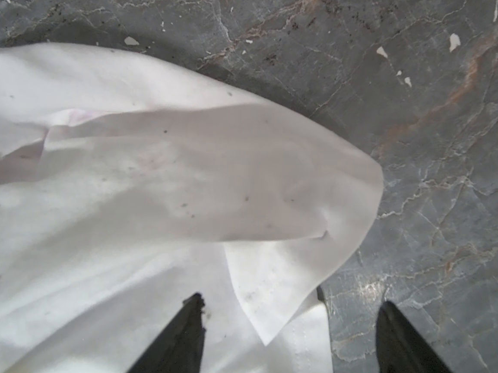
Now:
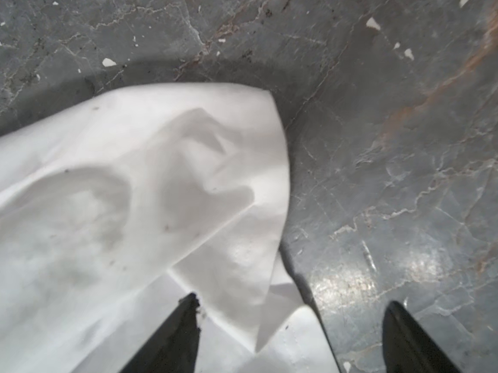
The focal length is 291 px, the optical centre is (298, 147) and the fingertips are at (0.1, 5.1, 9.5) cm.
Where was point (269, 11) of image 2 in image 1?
[295, 25]
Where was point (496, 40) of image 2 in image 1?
[474, 82]
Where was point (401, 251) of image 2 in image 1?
[386, 248]
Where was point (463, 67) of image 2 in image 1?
[448, 99]
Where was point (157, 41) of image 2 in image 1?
[186, 30]
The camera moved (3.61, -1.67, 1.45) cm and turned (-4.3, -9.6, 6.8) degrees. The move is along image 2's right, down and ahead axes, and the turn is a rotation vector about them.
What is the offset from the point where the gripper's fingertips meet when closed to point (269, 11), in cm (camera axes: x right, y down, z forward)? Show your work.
In image 1: (295, 25)
Lens distortion: small
With the camera's turn undone = (295, 25) rotated by (4.3, 9.6, -6.8) degrees = (328, -4)
Disparity in x = 328 - 269 = 59 px
Pixels from centre = 328 - 298 = 30 px
Depth = (focal length * move right - pixels from centre * move ahead) / disparity = (291 * 3.61 - 30 * 1.45) / 59 = (1050.51 - 43.5) / 59 = 1007.01 / 59 = 17.1 cm
Right of the camera: about -1.7 cm
Down from the camera: about -7.5 cm
From the fingertips = (right, down, depth) - fingertips = (-1.7, -7.5, 17.1) - (0.1, 5.1, 9.5) = (-1.8, -12.6, 7.6) cm
Between the fingers? no
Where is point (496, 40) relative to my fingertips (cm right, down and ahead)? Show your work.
In image 1: (474, 82)
Lens distortion: small
With the camera's turn undone = (474, 82) rotated by (4.3, 9.6, -6.8) degrees = (542, 22)
Disparity in x = 542 - 496 = 46 px
Pixels from centre = 542 - 298 = 244 px
Depth = (focal length * move right - pixels from centre * move ahead) / disparity = (291 * 3.61 - 244 * 1.45) / 46 = (1050.51 - 353.8) / 46 = 696.71 / 46 = 15.1 cm
Right of the camera: about 10.4 cm
Down from the camera: about -5.2 cm
From the fingertips = (right, down, depth) - fingertips = (10.4, -5.2, 15.1) - (0.1, 5.1, 9.5) = (10.3, -10.3, 5.6) cm
Between the fingers? no
